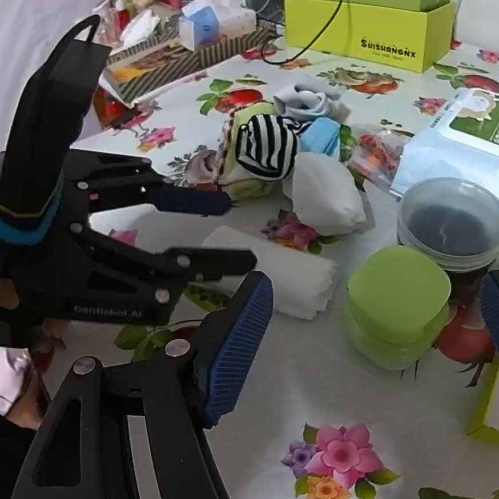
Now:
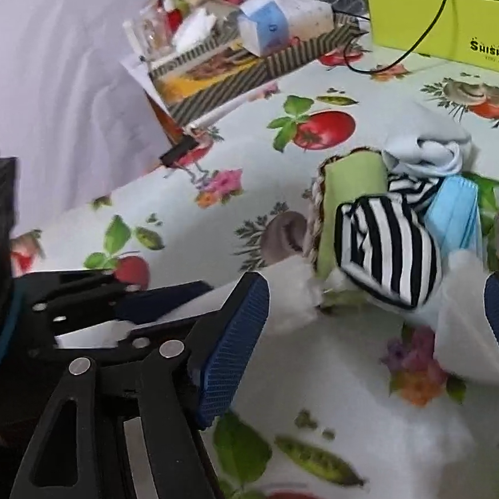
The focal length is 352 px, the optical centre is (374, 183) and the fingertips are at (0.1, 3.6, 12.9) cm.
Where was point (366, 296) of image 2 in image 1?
[253, 178]
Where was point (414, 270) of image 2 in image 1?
[281, 150]
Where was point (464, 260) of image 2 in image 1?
[319, 155]
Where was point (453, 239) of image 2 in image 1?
[316, 149]
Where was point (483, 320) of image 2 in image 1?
[325, 180]
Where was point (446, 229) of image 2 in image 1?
[311, 144]
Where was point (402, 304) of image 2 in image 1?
[272, 173]
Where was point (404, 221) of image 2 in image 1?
[276, 124]
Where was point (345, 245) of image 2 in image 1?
[242, 149]
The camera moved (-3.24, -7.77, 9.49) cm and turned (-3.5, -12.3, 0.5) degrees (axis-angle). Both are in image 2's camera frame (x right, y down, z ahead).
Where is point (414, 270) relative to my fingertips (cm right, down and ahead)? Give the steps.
Same point in image 1: (281, 150)
Lens distortion: small
Without the rotation = (281, 150) rotated by (3.5, 12.3, -0.5) degrees = (358, 130)
Shift in y = 130 − 270 = -140 px
Pixels from centre = 130 − 183 = -53 px
Depth = (focal length × move down − pixels from centre × move ahead) ÷ shift = (352 × (-7.77) − (-53) × 9.49) ÷ (-140) = (-2735.04 − (-502.97)) ÷ (-140) = -2232.07 ÷ (-140) = 15.9 cm
Right of the camera ≈ 1.9 cm
Down from the camera ≈ 4.1 cm
Offset = (right, down, depth) − fingertips = (1.9, 4.1, 15.9) − (0.1, 3.6, 12.9) = (1.8, 0.5, 3.0) cm
Between the fingers? no
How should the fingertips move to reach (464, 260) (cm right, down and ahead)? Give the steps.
Same point in image 1: (319, 155)
Lens distortion: small
Without the rotation = (319, 155) rotated by (3.5, 12.3, -0.5) degrees = (395, 134)
Shift in y = 134 − 260 = -126 px
Pixels from centre = 134 − 183 = -49 px
Depth = (focal length × move down − pixels from centre × move ahead) ÷ shift = (352 × (-7.77) − (-49) × 9.49) ÷ (-126) = (-2735.04 − (-465.01)) ÷ (-126) = -2270.03 ÷ (-126) = 18.0 cm
Right of the camera ≈ 4.8 cm
Down from the camera ≈ 4.1 cm
Offset = (right, down, depth) − fingertips = (4.8, 4.1, 18.0) − (0.1, 3.6, 12.9) = (4.7, 0.5, 5.1) cm
Between the fingers? no
